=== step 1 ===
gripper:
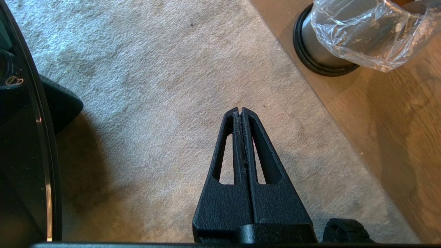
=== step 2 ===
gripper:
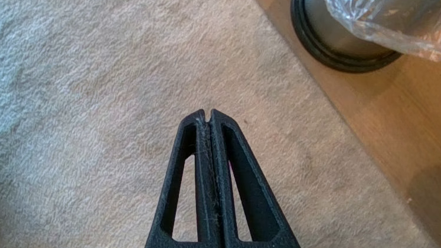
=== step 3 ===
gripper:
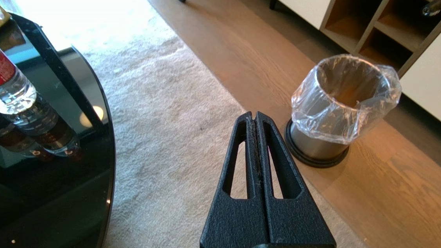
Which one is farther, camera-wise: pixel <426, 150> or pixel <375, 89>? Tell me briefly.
Farther: pixel <426, 150>
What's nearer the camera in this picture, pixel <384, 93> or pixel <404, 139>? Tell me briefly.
Looks like pixel <384, 93>.
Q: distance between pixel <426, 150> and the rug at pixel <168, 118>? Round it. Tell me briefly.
Roughly 0.93 metres in a straight line.
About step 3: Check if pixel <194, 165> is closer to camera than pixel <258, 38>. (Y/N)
Y
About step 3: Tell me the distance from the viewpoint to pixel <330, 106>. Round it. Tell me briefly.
Looks like 0.61 metres.
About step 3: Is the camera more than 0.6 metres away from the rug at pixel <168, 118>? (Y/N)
Y
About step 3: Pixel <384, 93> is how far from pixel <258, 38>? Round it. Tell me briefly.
Best guess: 0.69 metres.
